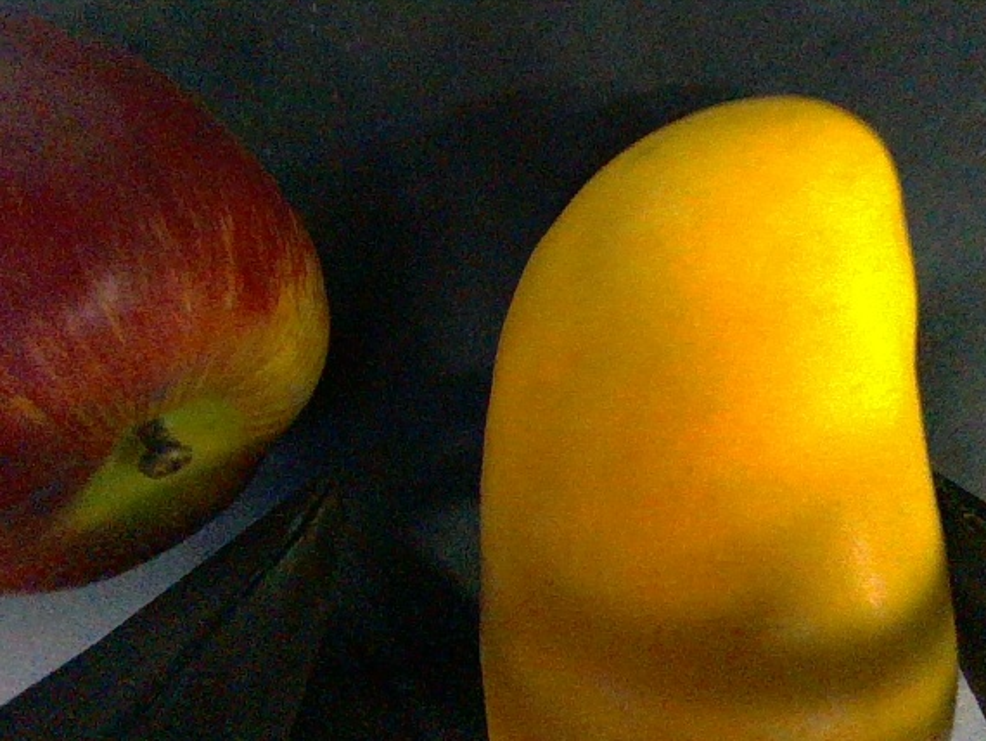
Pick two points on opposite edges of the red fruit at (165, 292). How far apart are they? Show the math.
Actual size: about 6.7 cm
Endpoints: (165, 77), (165, 547)
Size in the image = 547 - 77 = 470 px
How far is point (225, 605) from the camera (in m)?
0.072
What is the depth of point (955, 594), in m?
0.087
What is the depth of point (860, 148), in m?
0.085
